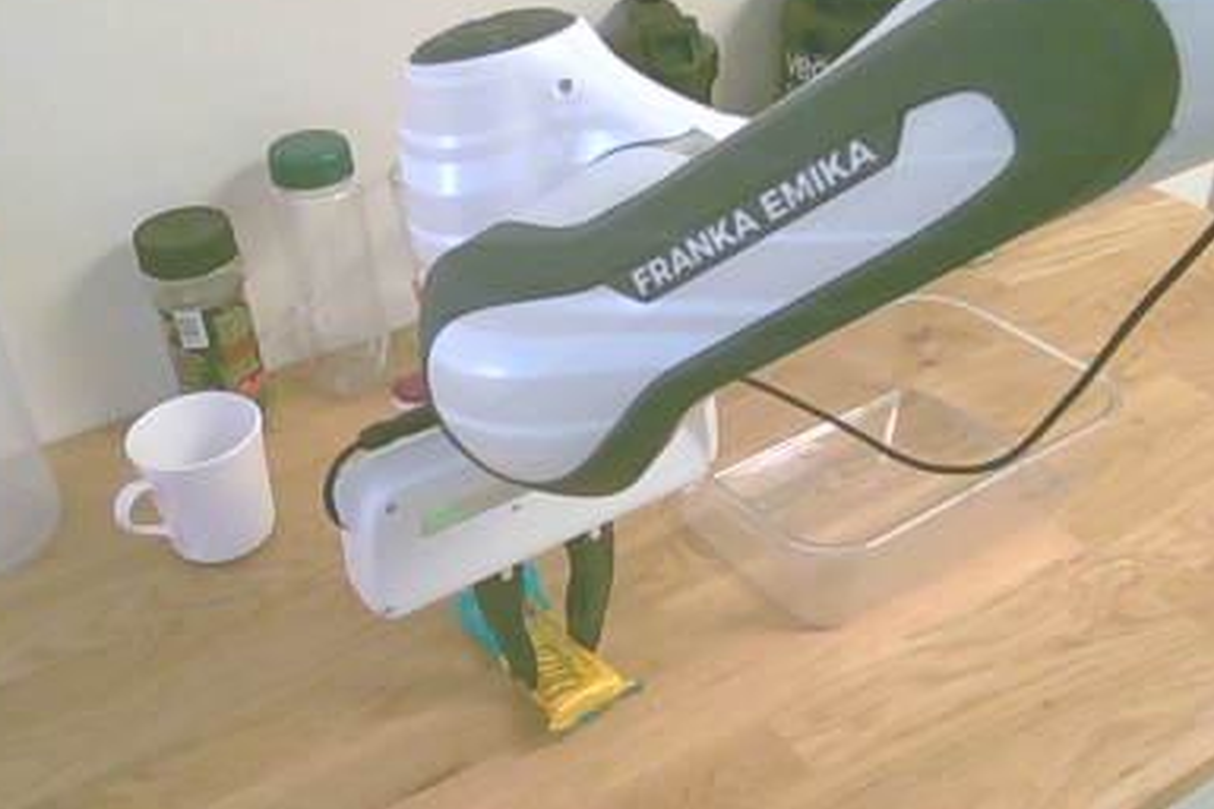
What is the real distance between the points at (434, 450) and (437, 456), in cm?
0.5
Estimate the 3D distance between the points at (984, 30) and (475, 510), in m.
0.34
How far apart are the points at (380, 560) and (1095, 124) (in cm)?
36.5
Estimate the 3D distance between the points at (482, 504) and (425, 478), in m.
0.04
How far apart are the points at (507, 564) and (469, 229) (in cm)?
19.1
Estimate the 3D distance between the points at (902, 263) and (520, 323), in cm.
12.0
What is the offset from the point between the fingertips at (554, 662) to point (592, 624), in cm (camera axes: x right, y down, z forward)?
2.1, -2.3, -1.6
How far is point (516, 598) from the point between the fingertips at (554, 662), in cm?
7.3
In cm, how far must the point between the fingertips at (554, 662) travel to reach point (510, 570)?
9.2
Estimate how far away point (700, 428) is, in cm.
63.0
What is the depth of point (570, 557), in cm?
66.2
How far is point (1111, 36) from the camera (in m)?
0.28
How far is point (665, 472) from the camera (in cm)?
63.5
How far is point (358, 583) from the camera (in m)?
0.58
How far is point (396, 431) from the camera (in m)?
0.55
